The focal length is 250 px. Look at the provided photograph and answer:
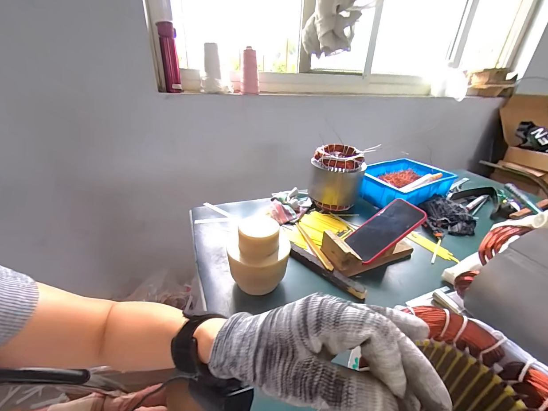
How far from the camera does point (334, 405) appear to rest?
0.474ft

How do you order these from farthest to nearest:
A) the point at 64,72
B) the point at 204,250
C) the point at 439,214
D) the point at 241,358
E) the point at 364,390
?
the point at 64,72
the point at 439,214
the point at 204,250
the point at 241,358
the point at 364,390

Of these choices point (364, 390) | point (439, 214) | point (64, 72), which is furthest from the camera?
point (64, 72)

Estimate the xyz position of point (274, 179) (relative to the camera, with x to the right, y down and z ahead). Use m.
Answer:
(0.001, -0.125, 1.190)

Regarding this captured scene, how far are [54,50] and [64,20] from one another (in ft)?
0.695

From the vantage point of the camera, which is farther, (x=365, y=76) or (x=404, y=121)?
(x=404, y=121)

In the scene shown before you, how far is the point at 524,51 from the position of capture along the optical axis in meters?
1.490

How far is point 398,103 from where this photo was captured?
4.396ft

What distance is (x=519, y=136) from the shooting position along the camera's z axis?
4.620 feet

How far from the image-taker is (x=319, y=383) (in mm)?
150

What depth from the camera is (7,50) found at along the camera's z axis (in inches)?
48.95

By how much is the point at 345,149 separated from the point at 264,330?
0.674 m

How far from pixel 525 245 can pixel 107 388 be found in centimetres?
73.2

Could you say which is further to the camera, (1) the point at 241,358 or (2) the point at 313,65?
(2) the point at 313,65

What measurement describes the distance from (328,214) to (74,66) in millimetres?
1394

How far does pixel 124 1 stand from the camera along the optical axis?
2.469 feet

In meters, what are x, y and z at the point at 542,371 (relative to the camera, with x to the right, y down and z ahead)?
(0.200, 0.123, 0.183)

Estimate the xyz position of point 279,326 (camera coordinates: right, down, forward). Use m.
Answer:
(0.004, 0.084, 0.172)

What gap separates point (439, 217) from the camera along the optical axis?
0.684m

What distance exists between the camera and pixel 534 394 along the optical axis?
186 millimetres

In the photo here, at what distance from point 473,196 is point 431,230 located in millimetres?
342

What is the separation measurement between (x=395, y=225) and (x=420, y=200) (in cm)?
28.8

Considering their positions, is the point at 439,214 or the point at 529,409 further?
the point at 439,214
